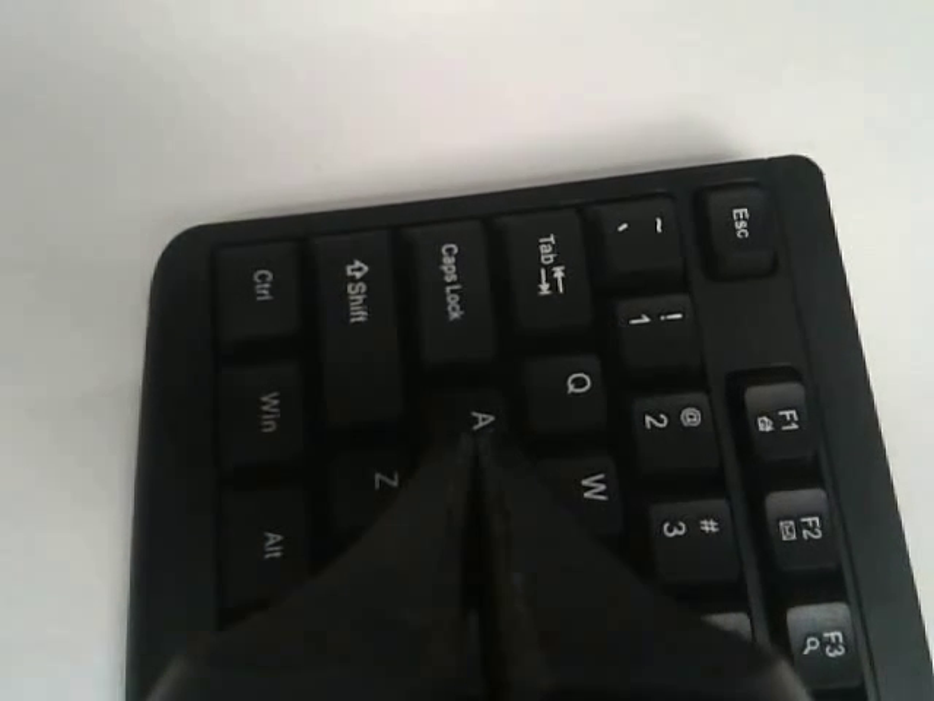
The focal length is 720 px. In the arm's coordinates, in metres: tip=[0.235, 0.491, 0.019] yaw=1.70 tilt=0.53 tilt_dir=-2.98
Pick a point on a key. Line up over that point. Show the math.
Key: at (482, 416)
Spot straight below the gripper: (472, 509)
Offset right in the picture ≈ 0.001 m
Offset up in the picture ≈ 0.018 m
Picture right, in the arm's axes = (cos(yaw), sin(yaw)) = (cos(1.70), sin(1.70)) = (-0.129, 0.992)
Picture up, in the arm's axes = (-sin(yaw), cos(yaw)) = (-0.992, -0.129)
Move = offset right × picture right + offset up × picture up = 0.001 × (-0.129, 0.992) + 0.018 × (-0.992, -0.129) = (-0.018, -0.001) m
Goal = tip + move = (0.235, 0.491) + (-0.018, -0.001) = (0.217, 0.490) m
Length of the move = √((-0.018)² + (-0.001)²) = 0.018 m
Lined up before moving (within 0.02 m)? 0.018 < 0.02, so yes
